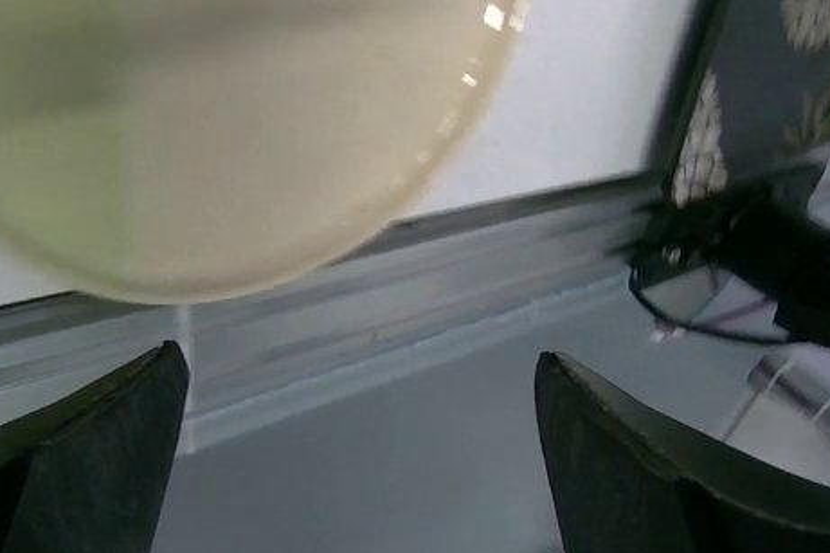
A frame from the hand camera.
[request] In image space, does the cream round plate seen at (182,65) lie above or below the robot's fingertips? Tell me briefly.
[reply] The cream round plate seen at (182,65) appears above the robot's fingertips in the image.
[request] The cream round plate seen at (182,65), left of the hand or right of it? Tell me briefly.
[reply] Left, that's it.
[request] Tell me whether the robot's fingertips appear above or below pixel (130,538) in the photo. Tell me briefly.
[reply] In the photo, the robot's fingertips are above pixel (130,538).
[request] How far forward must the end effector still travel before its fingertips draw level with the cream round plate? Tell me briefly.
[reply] About 10.3 cm along the axis.
